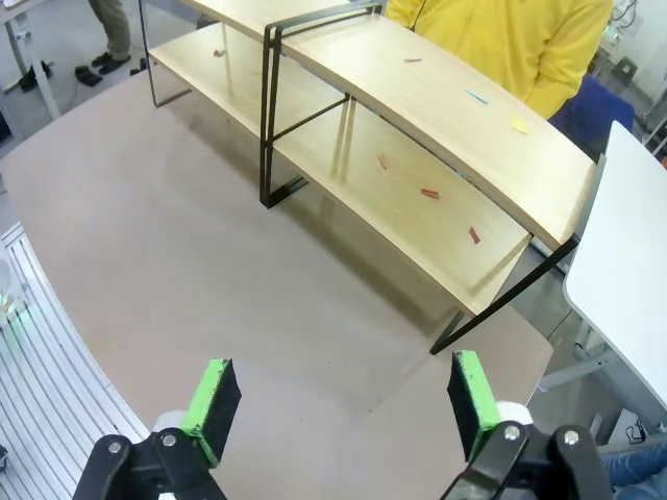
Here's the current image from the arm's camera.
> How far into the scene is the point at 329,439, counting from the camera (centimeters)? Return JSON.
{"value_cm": 51}
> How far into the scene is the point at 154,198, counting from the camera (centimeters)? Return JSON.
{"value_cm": 67}
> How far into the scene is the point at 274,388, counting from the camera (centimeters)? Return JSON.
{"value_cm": 54}
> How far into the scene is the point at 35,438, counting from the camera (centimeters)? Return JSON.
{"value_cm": 51}
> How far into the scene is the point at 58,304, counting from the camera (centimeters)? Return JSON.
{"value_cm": 66}
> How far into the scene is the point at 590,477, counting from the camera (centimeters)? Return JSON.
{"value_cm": 6}
